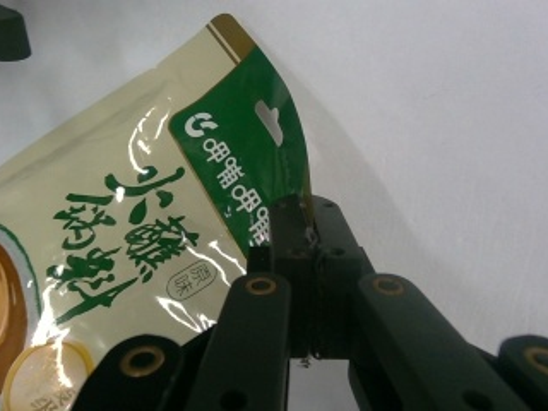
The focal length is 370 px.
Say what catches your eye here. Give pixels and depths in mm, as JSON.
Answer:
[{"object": "green header", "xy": [250, 161], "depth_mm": 130}]

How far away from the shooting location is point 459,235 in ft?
0.38

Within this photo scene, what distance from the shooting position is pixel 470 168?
12.4cm

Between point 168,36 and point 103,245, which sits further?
point 168,36

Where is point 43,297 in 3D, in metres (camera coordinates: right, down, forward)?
(-0.076, 0.030, 0.122)

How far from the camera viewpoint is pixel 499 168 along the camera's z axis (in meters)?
0.12

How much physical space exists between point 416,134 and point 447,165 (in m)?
0.01

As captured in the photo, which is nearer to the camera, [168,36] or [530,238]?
[530,238]

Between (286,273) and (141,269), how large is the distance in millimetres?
64

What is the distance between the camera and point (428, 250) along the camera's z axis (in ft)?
0.38

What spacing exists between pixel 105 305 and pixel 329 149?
93mm

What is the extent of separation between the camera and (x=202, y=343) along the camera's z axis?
66mm

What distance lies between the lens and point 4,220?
139 millimetres

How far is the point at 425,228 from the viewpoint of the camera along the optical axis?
4.71 inches

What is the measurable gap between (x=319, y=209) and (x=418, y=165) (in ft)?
0.15

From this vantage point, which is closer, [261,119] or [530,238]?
[530,238]

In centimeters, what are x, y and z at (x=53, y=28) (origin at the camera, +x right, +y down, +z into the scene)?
(-11.5, -9.3, 19.2)

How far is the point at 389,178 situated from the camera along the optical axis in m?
0.13
